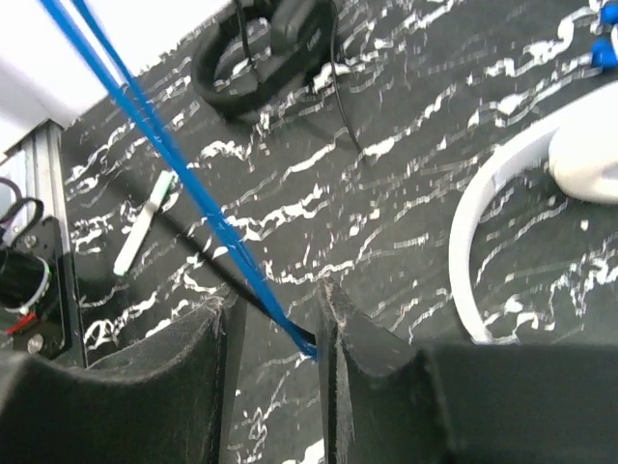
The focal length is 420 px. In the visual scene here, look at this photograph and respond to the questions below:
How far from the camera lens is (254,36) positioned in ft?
1.769

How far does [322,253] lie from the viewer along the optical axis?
35.2 cm

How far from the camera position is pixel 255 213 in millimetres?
401

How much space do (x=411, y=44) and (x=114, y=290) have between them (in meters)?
0.393

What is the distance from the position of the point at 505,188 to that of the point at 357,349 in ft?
0.917

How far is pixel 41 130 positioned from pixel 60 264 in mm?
295

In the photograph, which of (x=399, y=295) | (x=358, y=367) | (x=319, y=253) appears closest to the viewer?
(x=358, y=367)

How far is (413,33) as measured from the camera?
0.430 meters

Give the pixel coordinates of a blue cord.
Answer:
(195, 189)

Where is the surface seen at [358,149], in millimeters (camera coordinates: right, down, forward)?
(45, -76, 387)

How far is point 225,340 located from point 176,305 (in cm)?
28.8

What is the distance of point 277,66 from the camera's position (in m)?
0.423

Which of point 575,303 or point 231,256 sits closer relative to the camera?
point 575,303

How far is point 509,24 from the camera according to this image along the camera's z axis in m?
0.389

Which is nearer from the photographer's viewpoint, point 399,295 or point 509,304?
point 509,304

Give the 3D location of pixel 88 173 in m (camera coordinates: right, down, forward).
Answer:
(-0.290, -0.077, 0.543)

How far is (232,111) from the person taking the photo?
1.507ft

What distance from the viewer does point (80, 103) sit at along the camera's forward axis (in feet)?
2.068
